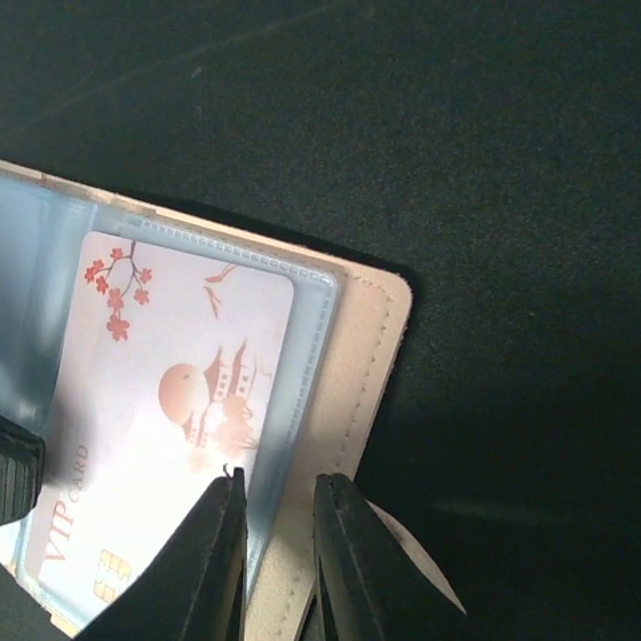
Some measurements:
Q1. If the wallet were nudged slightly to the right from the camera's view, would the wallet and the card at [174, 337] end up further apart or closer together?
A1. further apart

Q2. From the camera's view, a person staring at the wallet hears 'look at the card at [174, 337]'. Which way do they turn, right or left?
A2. left

